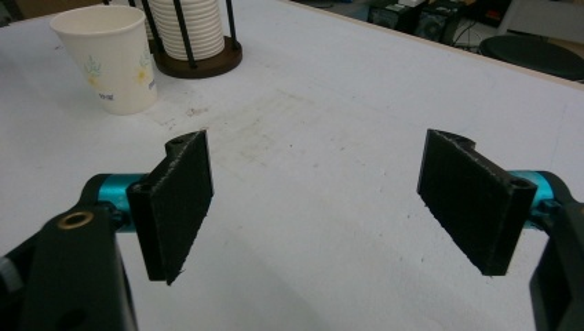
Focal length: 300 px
Query: How far does the single floral paper cup at 108,58 lie from the point of view of this shot? Tell me briefly.
Result: About 24.8cm from the camera.
Query: Please tell me the depth of the point at 240,25 as seen from the camera. Tell me briefly.
Result: 46.8cm.
Query: i need the depth for the point at 94,115
Tell me briefly.
Result: Close to 28.8cm.
